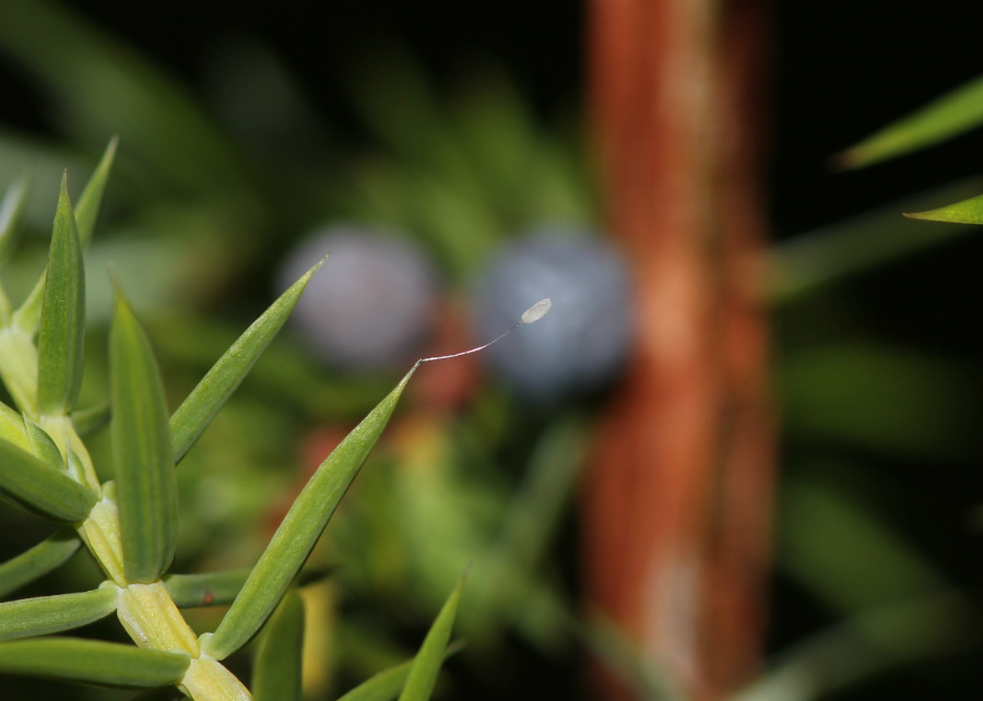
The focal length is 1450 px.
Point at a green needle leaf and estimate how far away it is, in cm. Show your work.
Location: (298, 532)
Edge pixels: (215, 656), (414, 366)
Size in pixels = sqrt((414 - 215)^2 + (656 - 366)^2) = 352 px
Real size: about 1.1 cm
Distance from the camera = focal length * real size / size in pixels = 1450 * 1.1 / 352 = 4.5 cm
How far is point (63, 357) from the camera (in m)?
0.044
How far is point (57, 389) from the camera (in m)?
0.045
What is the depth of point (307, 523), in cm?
4.3
